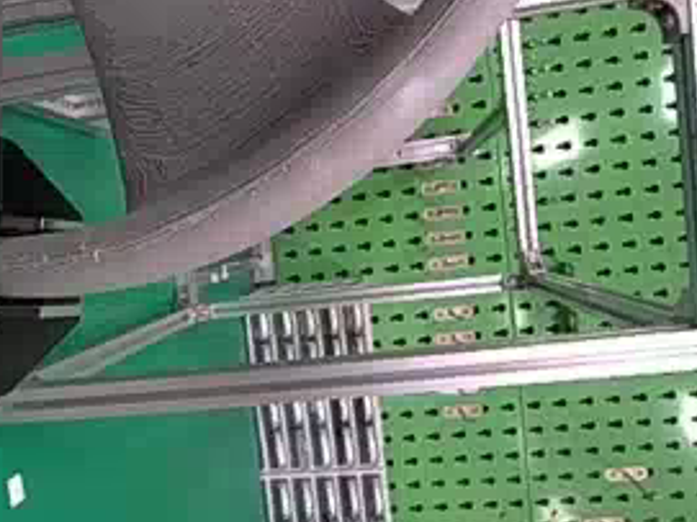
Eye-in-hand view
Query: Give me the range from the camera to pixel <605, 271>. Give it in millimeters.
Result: 1106 millimeters
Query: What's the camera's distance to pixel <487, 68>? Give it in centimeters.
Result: 109.7 centimeters
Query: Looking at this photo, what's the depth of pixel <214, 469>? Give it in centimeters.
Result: 75.4 centimeters
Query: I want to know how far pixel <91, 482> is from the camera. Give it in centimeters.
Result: 44.4 centimeters
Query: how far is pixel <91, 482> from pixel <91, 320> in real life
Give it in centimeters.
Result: 13.8 centimeters
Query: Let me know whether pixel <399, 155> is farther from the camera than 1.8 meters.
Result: No
